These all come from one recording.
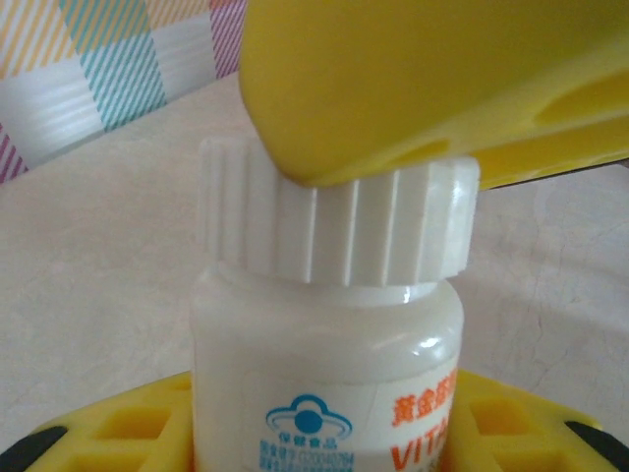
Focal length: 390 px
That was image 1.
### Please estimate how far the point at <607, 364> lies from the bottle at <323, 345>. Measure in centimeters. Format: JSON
{"answer_cm": 35}

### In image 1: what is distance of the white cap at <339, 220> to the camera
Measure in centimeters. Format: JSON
{"answer_cm": 5}

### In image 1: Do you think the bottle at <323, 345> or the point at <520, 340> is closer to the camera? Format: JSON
{"answer": "bottle at <323, 345>"}

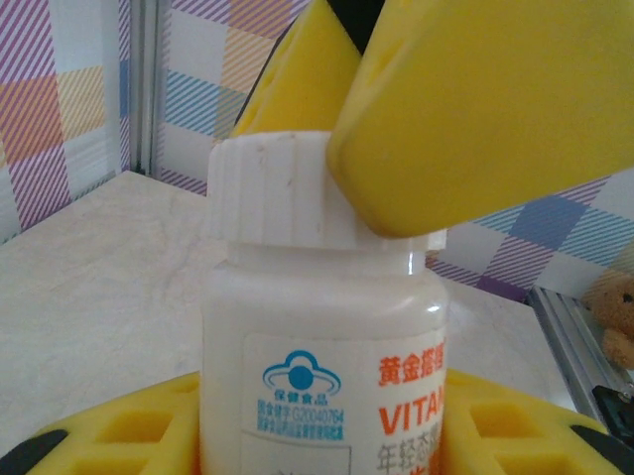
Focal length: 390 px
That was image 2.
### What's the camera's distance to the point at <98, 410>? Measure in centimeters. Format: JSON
{"answer_cm": 6}

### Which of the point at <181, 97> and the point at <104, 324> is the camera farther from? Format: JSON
{"answer": "point at <181, 97>"}

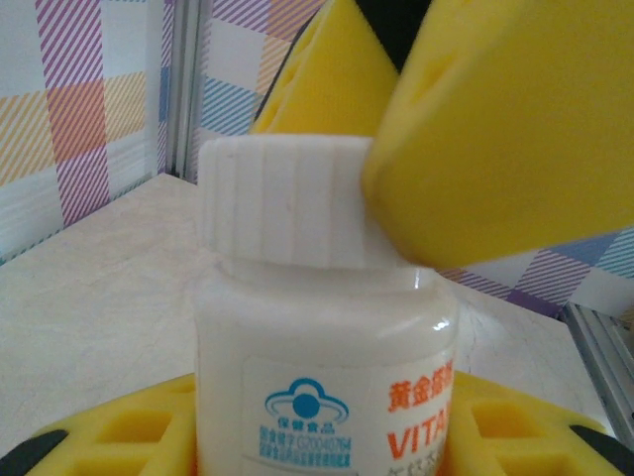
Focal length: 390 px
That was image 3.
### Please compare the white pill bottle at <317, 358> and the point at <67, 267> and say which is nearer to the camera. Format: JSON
{"answer": "white pill bottle at <317, 358>"}

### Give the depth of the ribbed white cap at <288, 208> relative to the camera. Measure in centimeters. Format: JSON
{"answer_cm": 5}

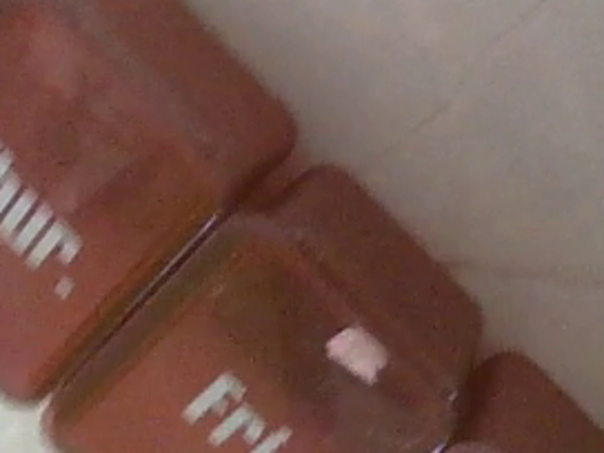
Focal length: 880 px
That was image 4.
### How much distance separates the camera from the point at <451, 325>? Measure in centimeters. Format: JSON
{"answer_cm": 9}

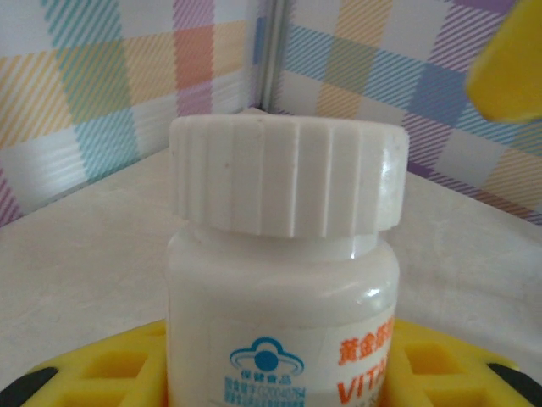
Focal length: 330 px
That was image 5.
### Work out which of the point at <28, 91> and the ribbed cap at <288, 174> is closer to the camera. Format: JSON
{"answer": "ribbed cap at <288, 174>"}

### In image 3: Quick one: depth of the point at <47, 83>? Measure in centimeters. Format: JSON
{"answer_cm": 41}

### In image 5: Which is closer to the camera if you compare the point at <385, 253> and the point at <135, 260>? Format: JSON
{"answer": "point at <385, 253>"}

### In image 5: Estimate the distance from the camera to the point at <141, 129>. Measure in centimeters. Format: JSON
{"answer_cm": 50}

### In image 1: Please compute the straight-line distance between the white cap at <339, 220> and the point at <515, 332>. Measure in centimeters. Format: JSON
{"answer_cm": 32}

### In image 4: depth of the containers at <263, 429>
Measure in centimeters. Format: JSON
{"answer_cm": 8}

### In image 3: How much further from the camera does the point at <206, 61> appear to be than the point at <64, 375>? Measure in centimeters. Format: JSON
{"answer_cm": 30}

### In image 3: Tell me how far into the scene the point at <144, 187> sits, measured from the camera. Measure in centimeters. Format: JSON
{"answer_cm": 62}

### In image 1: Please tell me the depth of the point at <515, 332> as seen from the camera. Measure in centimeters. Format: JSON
{"answer_cm": 31}

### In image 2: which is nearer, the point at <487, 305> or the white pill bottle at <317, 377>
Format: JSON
{"answer": "white pill bottle at <317, 377>"}

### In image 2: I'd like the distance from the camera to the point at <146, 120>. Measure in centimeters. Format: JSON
{"answer_cm": 64}

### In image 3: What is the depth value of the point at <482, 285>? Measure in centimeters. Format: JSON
{"answer_cm": 69}

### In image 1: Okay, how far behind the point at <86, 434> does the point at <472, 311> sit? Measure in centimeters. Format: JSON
{"answer_cm": 26}

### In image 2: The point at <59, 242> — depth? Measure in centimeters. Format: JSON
{"answer_cm": 47}

